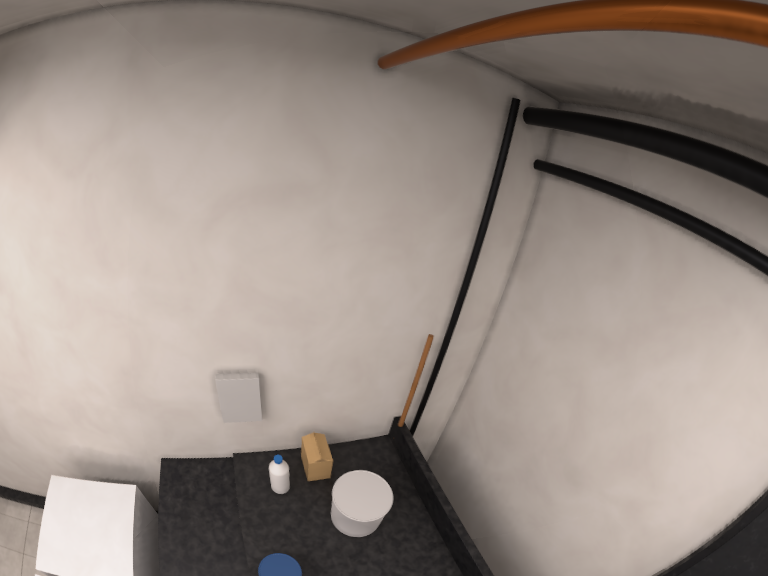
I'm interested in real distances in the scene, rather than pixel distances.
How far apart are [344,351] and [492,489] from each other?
4.216ft

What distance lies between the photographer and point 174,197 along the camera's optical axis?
91.2cm

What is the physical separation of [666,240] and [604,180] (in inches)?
13.57

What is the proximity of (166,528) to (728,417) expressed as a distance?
2410mm

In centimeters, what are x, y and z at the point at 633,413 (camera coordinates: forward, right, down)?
(95.7, 98.3, 49.5)

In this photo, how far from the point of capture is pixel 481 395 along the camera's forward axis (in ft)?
6.053

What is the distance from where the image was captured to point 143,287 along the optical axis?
999mm

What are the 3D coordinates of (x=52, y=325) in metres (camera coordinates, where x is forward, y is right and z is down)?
(0.869, -1.411, 0.160)

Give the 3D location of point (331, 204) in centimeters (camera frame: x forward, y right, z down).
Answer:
(114.2, -18.9, -30.1)

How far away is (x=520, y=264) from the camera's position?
5.196ft

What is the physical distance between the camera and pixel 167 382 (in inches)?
47.91

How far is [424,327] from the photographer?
1.607 metres

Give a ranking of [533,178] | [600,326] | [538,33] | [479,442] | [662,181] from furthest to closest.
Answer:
[479,442], [533,178], [600,326], [662,181], [538,33]

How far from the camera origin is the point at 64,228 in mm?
763

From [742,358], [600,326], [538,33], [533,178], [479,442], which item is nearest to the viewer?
[538,33]

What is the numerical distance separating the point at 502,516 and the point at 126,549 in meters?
2.097

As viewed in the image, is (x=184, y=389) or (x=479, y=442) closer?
(x=184, y=389)

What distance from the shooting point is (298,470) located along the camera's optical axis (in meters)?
1.592

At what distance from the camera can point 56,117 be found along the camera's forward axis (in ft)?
1.908

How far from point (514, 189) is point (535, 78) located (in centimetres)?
53.4

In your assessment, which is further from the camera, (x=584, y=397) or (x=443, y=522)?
(x=443, y=522)

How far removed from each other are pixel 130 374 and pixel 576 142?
7.452 ft

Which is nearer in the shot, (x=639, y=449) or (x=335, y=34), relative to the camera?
(x=335, y=34)
